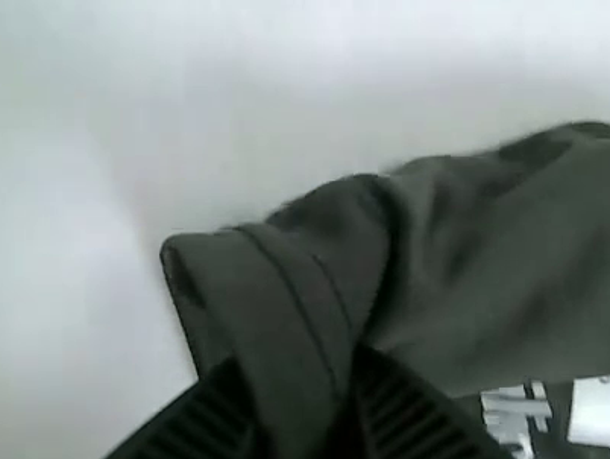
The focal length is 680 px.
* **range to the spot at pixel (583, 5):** 16 centimetres
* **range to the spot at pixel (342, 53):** 17 centimetres
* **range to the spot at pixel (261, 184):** 18 centimetres
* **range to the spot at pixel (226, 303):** 12 centimetres
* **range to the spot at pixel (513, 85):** 16 centimetres
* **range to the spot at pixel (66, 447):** 20 centimetres
